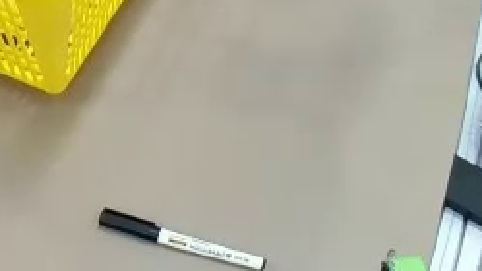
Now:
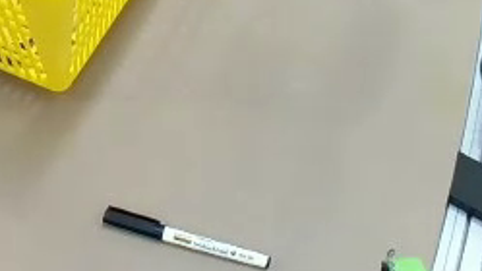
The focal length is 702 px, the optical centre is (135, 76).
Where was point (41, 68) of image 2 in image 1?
[37, 70]
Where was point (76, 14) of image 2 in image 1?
[72, 16]
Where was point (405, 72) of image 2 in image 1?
[401, 74]
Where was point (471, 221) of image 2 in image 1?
[467, 224]
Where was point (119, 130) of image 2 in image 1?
[114, 132]
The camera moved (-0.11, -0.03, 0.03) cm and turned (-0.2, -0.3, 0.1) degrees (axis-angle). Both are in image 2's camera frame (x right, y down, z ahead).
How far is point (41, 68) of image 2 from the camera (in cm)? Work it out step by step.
Same point in image 1: (37, 70)
Lens distortion: small
With the camera's turn undone = (37, 70) rotated by (0.2, 0.3, -0.1) degrees = (41, 68)
Shift in x = 41 - 41 = 0 px, too small to triangulate
Estimated depth ≈ 59.3 cm
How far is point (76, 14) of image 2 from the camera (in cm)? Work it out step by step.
Same point in image 1: (72, 16)
Lens distortion: small
With the camera's turn undone = (72, 16) rotated by (0.2, 0.3, -0.1) degrees = (76, 14)
Shift in x = 76 - 76 = 0 px, too small to triangulate
Estimated depth ≈ 54.7 cm
